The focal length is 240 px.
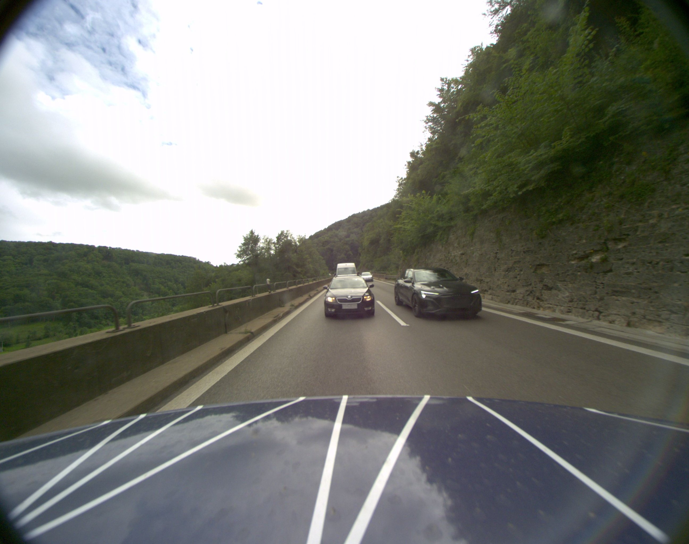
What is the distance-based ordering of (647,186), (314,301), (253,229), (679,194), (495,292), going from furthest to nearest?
1. (253,229)
2. (314,301)
3. (495,292)
4. (647,186)
5. (679,194)

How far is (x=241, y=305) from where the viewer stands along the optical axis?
7.27 m

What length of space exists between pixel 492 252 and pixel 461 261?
2928 mm

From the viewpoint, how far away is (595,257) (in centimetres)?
646

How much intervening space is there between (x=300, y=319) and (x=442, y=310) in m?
5.46

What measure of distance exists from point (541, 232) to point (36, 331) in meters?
11.8

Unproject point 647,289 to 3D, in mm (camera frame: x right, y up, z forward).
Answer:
(6451, -318, 5182)

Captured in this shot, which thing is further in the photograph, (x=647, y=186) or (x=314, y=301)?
(x=314, y=301)

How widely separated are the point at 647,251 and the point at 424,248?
17.2 m

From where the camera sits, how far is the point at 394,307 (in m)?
10.9

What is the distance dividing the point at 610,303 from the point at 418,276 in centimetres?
585

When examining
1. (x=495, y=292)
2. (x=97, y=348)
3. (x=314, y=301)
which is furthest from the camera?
(x=314, y=301)

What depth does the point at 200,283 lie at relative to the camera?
69.8 m

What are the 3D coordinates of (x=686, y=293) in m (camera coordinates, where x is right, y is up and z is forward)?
(6.45, -0.35, 4.58)

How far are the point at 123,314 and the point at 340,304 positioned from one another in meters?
6.49

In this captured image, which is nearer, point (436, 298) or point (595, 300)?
point (595, 300)

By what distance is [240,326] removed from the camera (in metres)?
6.94

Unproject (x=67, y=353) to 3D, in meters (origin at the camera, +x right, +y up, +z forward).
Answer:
(-3.54, -1.00, 3.08)

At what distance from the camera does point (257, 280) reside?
75299mm

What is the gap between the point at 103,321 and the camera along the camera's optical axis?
10.9 feet

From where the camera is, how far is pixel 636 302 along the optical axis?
532 cm

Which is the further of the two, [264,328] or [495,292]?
[495,292]

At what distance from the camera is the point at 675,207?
5.04 meters
